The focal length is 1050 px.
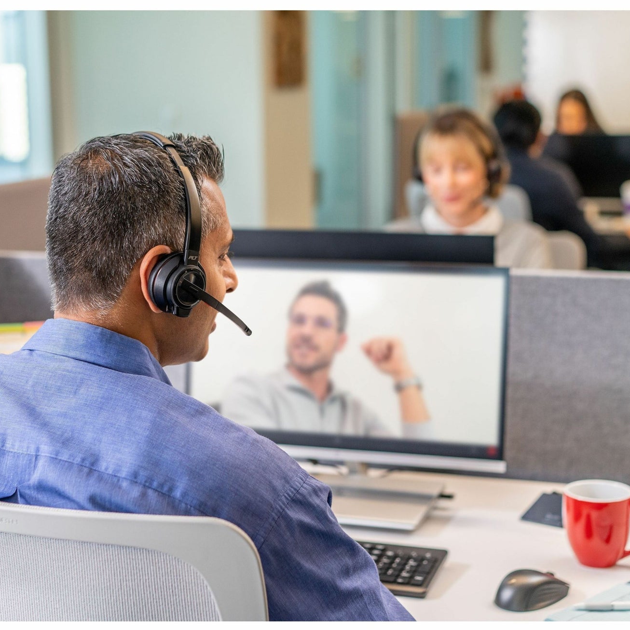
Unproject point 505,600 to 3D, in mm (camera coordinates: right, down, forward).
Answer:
(202, 303, 1121)

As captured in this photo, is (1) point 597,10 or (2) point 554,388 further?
(1) point 597,10

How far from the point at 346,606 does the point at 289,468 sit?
13 centimetres

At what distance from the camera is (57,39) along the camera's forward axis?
435 centimetres

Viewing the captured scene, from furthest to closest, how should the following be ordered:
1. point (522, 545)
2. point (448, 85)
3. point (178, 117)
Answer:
1. point (448, 85)
2. point (178, 117)
3. point (522, 545)

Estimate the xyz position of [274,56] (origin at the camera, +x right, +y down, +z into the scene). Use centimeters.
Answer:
(-17, -109, 442)

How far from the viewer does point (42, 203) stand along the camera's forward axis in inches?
85.7

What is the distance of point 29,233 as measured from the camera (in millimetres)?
2107

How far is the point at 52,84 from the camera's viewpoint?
14.3 feet

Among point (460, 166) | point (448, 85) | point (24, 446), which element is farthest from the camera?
point (448, 85)

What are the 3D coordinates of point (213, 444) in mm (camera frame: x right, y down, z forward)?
(-72, 92, 747)

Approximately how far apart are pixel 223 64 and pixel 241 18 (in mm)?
202

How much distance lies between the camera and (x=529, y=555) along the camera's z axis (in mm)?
1265

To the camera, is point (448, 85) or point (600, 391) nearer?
point (600, 391)

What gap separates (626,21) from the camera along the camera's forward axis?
488 cm

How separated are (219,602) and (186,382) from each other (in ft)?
2.77

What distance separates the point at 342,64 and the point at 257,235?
430cm

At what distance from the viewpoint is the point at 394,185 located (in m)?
5.50

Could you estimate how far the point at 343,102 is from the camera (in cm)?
563

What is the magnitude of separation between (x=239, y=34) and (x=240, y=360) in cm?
306

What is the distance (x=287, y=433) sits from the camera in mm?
1434

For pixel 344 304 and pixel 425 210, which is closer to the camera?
pixel 344 304

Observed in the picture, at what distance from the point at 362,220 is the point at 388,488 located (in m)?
4.58
